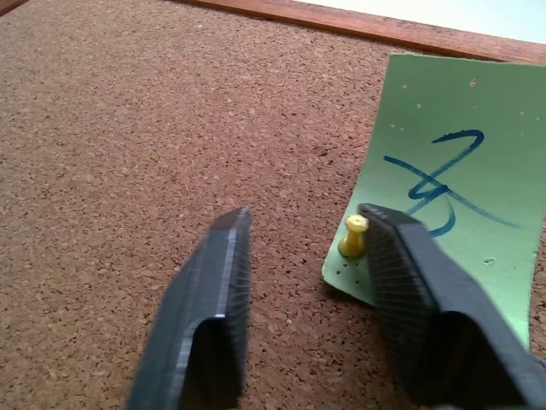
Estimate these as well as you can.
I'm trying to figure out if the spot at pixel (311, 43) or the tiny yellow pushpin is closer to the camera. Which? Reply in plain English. Between the spot at pixel (311, 43) and the tiny yellow pushpin, the one that comes first in depth is the tiny yellow pushpin.
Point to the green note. (457, 184)
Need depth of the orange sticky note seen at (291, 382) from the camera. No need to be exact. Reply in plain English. I'd need a view that shows the orange sticky note, and this one doesn't.
